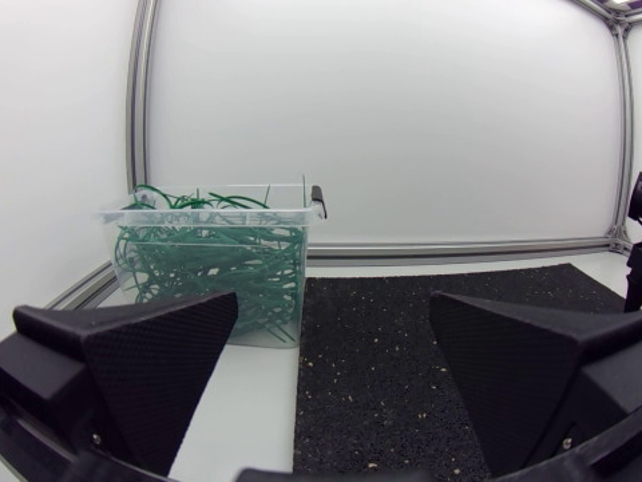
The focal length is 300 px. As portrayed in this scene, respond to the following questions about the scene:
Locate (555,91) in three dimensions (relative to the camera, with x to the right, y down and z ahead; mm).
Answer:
(598, -368, 529)

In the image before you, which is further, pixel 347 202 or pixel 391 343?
pixel 347 202

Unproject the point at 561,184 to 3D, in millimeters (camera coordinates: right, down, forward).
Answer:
(632, -137, 606)

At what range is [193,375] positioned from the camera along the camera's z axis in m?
0.084

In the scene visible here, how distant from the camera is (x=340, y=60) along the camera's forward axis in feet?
1.724

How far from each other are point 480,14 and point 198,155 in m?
0.717

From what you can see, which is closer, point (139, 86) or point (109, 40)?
point (109, 40)

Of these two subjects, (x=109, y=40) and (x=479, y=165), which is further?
(x=479, y=165)

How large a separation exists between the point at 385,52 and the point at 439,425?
0.622m

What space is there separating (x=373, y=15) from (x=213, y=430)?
0.717m

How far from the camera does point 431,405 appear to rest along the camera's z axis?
244 millimetres

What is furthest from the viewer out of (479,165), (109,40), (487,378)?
(479,165)

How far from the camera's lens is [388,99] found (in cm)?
55.2

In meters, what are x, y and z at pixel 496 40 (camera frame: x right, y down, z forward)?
(0.404, -0.453, 0.497)

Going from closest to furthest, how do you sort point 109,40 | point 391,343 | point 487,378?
point 487,378 < point 391,343 < point 109,40

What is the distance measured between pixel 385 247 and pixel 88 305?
1.866 feet

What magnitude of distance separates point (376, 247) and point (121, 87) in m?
0.634

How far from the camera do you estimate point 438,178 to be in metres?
0.604

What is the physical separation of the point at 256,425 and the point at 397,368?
0.158 meters

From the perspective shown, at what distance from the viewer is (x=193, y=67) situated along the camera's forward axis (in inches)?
20.54

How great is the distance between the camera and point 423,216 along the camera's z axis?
629 mm

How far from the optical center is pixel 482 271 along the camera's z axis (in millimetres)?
567

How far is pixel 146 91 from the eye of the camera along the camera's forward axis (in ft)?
1.687
